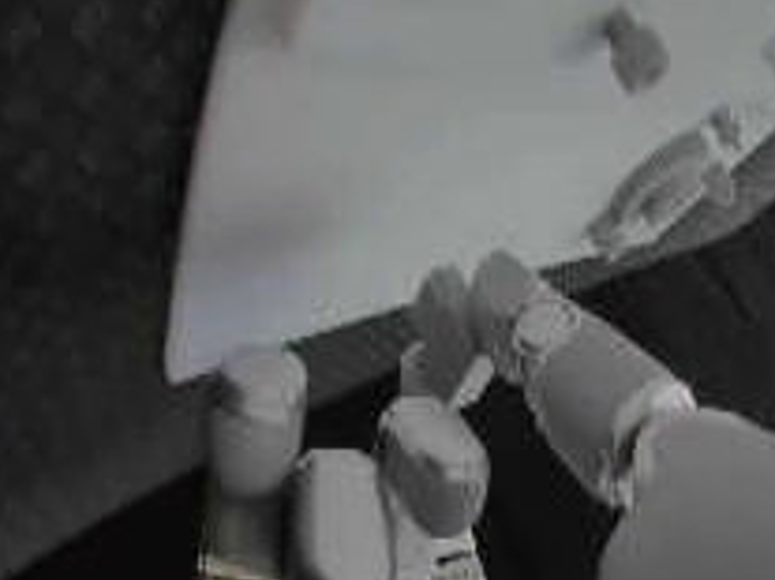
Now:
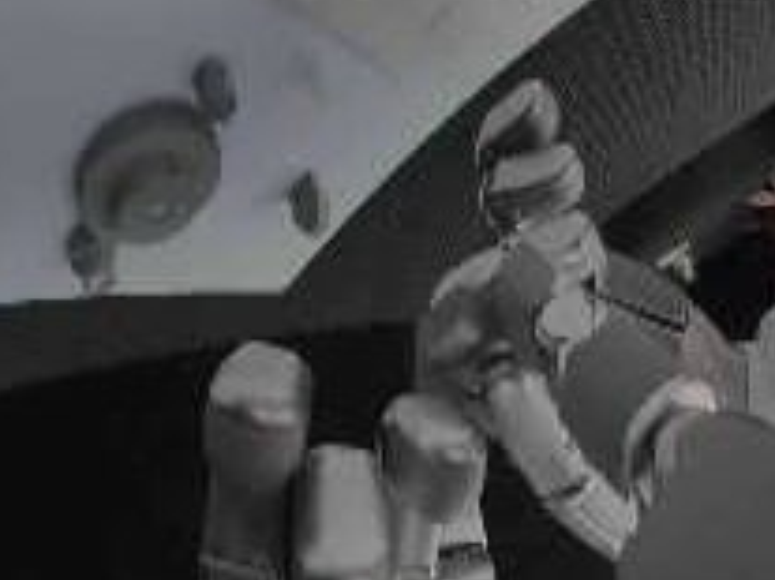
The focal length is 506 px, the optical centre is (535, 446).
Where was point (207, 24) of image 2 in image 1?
[739, 80]
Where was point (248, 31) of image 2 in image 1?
[751, 81]
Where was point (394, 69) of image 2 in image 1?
out of view
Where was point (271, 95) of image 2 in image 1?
[734, 112]
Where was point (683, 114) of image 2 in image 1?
out of view
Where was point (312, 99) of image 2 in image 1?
[748, 110]
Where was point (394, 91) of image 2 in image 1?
out of view
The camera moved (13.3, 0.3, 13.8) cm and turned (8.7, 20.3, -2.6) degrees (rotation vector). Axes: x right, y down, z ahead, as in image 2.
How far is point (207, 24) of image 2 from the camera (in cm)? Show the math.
In image 1: (739, 80)
Lens distortion: too large to triangulate
Estimated depth ≈ 12.5 cm
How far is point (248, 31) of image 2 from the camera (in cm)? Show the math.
In image 1: (751, 81)
Lens distortion: too large to triangulate
Estimated depth ≈ 13.9 cm
